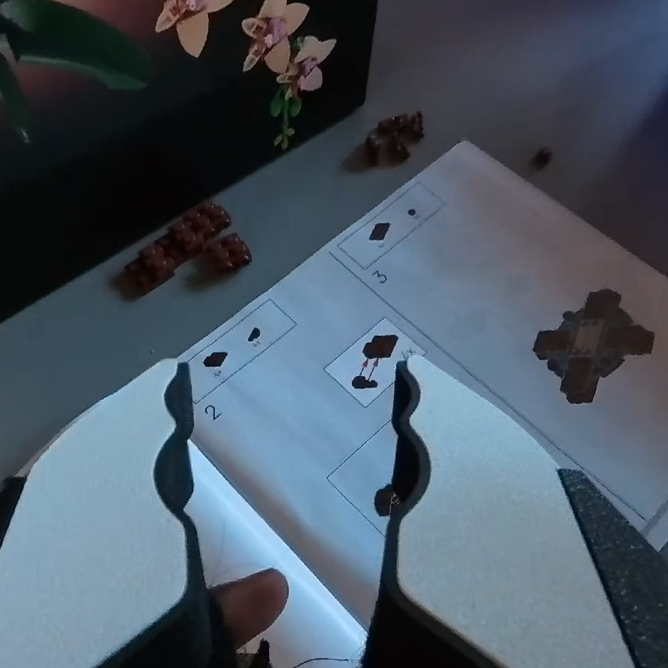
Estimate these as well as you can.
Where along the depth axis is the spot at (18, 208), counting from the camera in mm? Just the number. 203
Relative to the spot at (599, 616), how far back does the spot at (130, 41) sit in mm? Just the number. 126
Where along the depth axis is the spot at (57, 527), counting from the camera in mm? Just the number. 77
